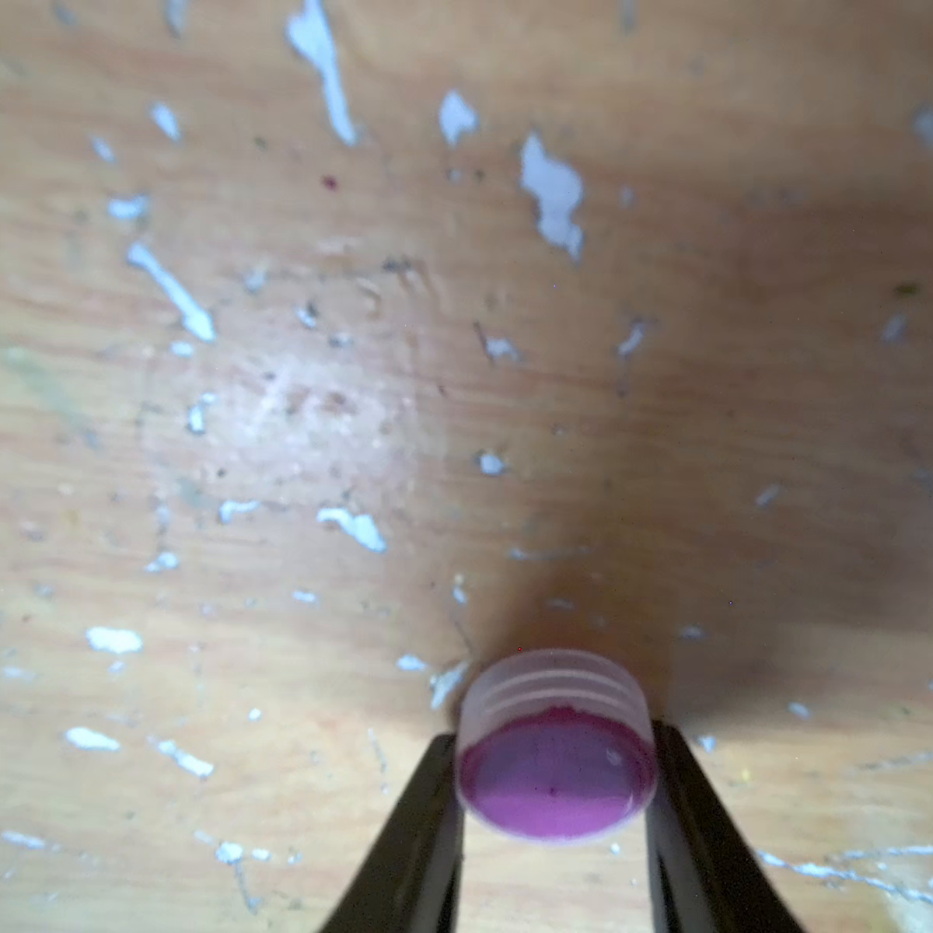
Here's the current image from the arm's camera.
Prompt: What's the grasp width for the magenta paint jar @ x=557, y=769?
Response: 0.030 m

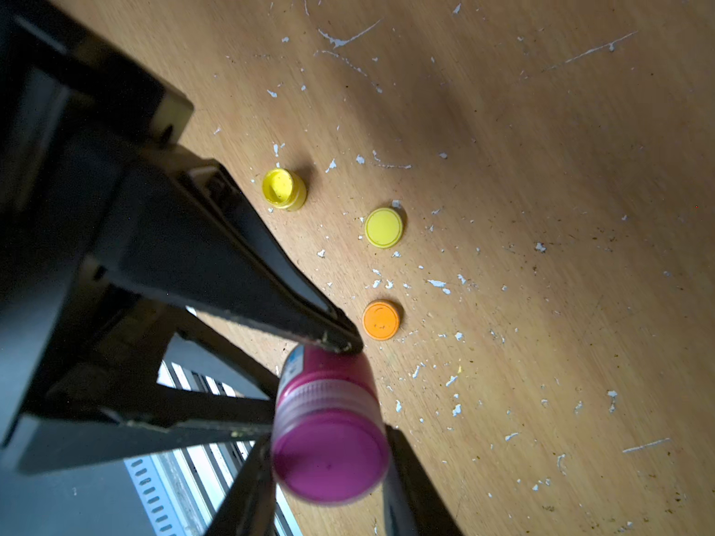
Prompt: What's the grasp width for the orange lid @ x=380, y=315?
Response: 0.032 m

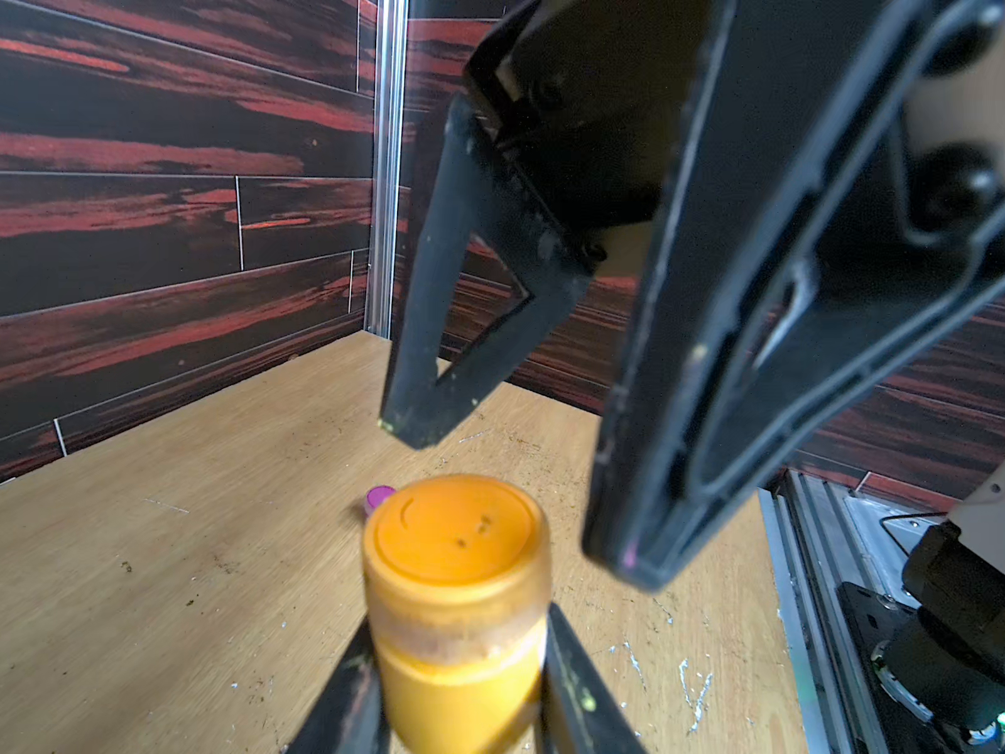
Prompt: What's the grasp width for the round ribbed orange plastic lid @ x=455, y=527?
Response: 0.029 m

